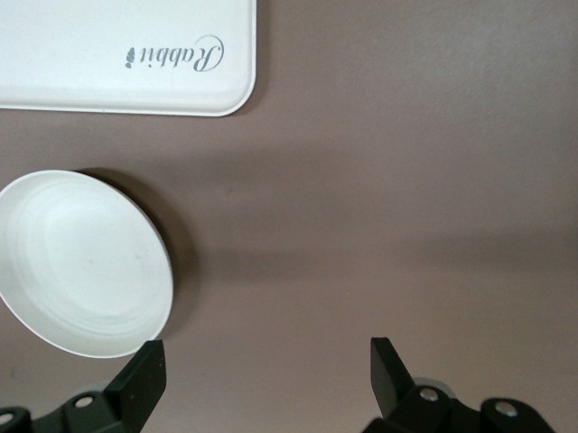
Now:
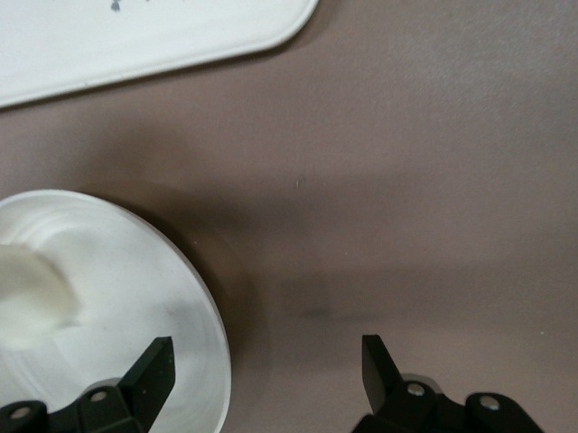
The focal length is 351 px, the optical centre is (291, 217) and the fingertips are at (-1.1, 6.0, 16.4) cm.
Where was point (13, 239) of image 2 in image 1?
[27, 200]
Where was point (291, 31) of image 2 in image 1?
[234, 109]
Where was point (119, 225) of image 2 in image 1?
[109, 199]
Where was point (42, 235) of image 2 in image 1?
[50, 199]
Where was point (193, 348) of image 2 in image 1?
[149, 280]
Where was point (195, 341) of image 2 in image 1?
[151, 276]
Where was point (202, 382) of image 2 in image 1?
[152, 301]
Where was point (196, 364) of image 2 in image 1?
[150, 290]
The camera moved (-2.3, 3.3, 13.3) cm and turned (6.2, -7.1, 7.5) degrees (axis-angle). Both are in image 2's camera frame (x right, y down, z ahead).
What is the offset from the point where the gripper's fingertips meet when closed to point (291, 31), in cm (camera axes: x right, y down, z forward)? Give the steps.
Same point in image 1: (234, 109)
Lens distortion: small
Corrected for the turn = (234, 109) rotated by (-6.2, 7.1, -7.5) degrees = (268, 156)
Shift in y = 156 - 31 = 125 px
Pixels from centre = 156 - 217 = -61 px
Depth = (focal length * move down - pixels from centre * move ahead) / shift = (351 * 3.3 - (-61) * 13.3) / 125 = (1158.3 - (-811.3)) / 125 = 1969.6 / 125 = 15.8 cm
Right of the camera = (x - centre x) * depth / focal length = (291 - 291) * 15.8 / 351 = 0.0 cm
Down from the camera = (y - centre y) * depth / focal length = (31 - 217) * 15.8 / 351 = -8.4 cm
Offset = (right, down, depth) - fingertips = (0.0, -8.4, 15.8) - (-1.1, 6.0, 16.4) = (1.1, -14.4, -0.6) cm
Between the fingers? no
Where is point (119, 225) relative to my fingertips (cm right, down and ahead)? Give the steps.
Same point in image 1: (109, 199)
Lens distortion: small
Corrected for the turn = (109, 199) rotated by (-6.2, 7.1, -7.5) degrees = (162, 257)
Shift in x = 162 - 119 = 43 px
Pixels from centre = 162 - 291 = -129 px
Depth = (focal length * move right - pixels from centre * move ahead) / shift = (351 * (-2.3) - (-129) * 13.3) / 43 = (-807.3 - (-1715.7)) / 43 = 908.4 / 43 = 21.1 cm
Right of the camera = (x - centre x) * depth / focal length = (119 - 291) * 21.1 / 351 = -10.3 cm
Down from the camera = (y - centre y) * depth / focal length = (225 - 217) * 21.1 / 351 = 0.5 cm
Offset = (right, down, depth) - fingertips = (-10.3, 0.5, 21.1) - (-1.1, 6.0, 16.4) = (-9.2, -5.5, 4.7) cm
Between the fingers? no
